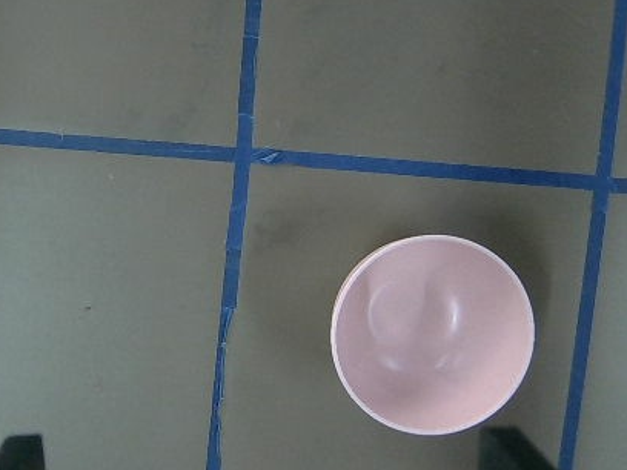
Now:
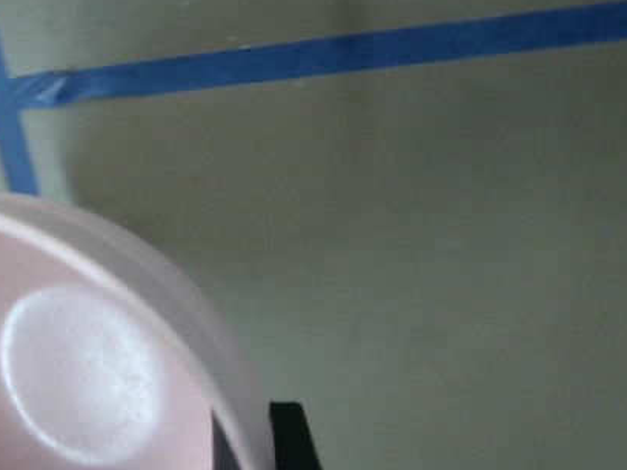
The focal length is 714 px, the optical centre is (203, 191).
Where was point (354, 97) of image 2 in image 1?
[400, 185]
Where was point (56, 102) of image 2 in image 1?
[270, 162]
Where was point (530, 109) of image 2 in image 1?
[469, 204]
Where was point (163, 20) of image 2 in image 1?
[328, 137]
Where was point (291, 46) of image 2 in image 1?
[378, 159]
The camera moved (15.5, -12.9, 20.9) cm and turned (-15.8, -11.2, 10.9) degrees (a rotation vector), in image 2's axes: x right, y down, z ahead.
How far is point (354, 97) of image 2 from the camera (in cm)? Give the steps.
Same point in image 1: (400, 185)
Lens distortion: small
Corrected for the turn = (400, 185) rotated by (15.8, 11.2, -10.9) degrees = (550, -84)
Parallax in x = 550 − 354 = 196 px
Pixels from centre = 550 − 203 = 347 px
Depth = (focal length × move right − pixels from centre × move ahead) / parallax = (714 × 15.5 − 347 × 20.9) / 196 = (11067 − 7252.3) / 196 = 3814.7 / 196 = 19.5 cm
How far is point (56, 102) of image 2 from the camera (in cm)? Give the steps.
Same point in image 1: (270, 162)
Lens distortion: small
Corrected for the turn = (270, 162) rotated by (15.8, 11.2, -10.9) degrees = (396, -75)
Parallax in x = 396 − 56 = 340 px
Pixels from centre = 396 − 203 = 193 px
Depth = (focal length × move right − pixels from centre × move ahead) / parallax = (714 × 15.5 − 193 × 20.9) / 340 = (11067 − 4033.7) / 340 = 7033.3 / 340 = 20.7 cm
